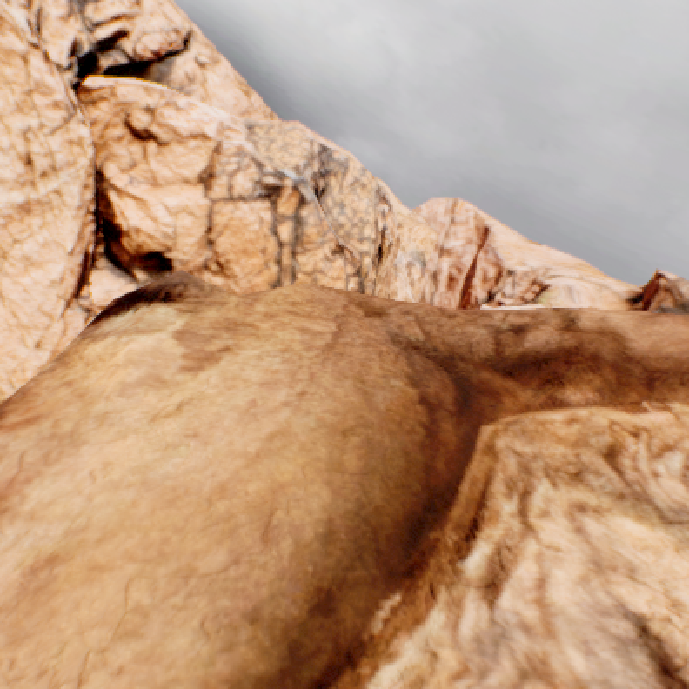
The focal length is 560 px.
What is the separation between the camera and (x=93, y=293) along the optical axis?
28.5 metres

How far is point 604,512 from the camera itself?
12.9 feet

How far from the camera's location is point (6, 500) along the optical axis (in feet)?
9.09

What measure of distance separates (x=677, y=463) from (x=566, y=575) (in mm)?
2190

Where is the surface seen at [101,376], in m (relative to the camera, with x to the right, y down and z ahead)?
(-1.48, 0.20, 3.52)

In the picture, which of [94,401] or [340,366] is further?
[340,366]

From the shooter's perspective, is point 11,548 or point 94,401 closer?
point 11,548

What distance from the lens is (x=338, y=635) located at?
2.45 m

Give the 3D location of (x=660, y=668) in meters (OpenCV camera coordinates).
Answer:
(1.48, 1.52, 2.48)

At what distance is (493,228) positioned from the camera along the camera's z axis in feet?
160

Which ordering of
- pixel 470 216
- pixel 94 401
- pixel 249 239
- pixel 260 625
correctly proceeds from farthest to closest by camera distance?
pixel 470 216 > pixel 249 239 > pixel 94 401 > pixel 260 625

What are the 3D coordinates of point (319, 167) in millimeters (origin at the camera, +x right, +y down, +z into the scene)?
(-1473, -11184, 35723)

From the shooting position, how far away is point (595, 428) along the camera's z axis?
489cm

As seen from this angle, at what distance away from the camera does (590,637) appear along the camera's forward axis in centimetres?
269

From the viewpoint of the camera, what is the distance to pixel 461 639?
2612mm

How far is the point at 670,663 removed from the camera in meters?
2.51

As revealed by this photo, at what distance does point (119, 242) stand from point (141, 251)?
1221 mm

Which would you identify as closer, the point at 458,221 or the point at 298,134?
the point at 298,134

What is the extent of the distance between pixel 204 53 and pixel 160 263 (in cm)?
1461

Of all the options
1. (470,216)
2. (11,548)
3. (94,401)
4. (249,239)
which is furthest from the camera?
(470,216)

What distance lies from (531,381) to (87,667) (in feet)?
14.7

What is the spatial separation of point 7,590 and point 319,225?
32327 mm

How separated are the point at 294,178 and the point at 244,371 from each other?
31093 millimetres
